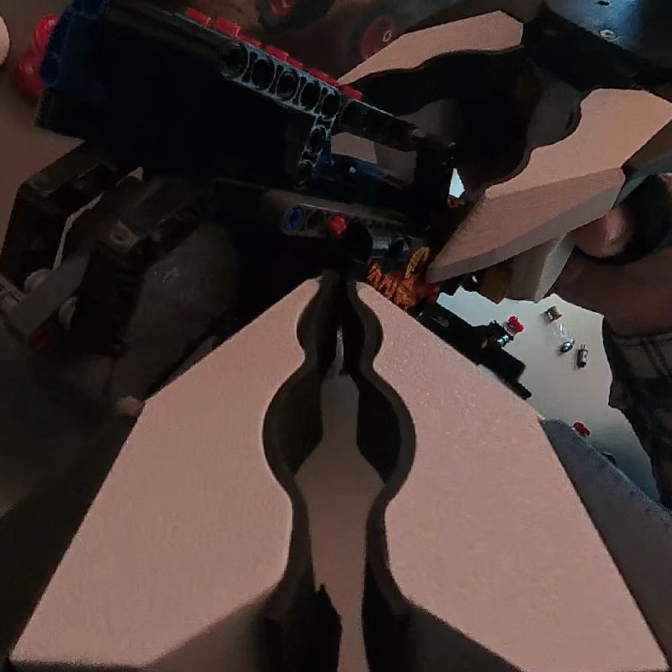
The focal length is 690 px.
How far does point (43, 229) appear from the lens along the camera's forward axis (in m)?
0.145

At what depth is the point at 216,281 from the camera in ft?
0.509

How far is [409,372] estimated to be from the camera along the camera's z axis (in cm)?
10.4

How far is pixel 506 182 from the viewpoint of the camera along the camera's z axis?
0.610ft

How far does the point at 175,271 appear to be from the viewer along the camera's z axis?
144 mm

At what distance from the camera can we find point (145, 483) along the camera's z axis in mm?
84

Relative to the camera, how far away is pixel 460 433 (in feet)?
0.301
